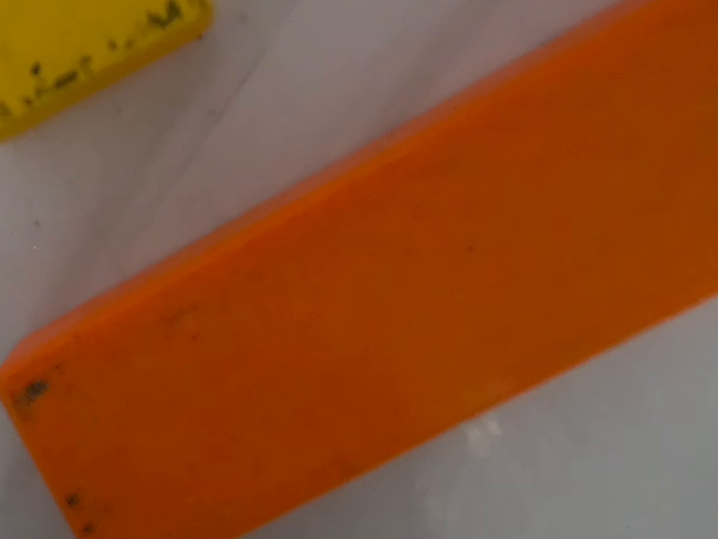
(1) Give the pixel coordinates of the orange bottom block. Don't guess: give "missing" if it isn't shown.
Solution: x=425, y=267
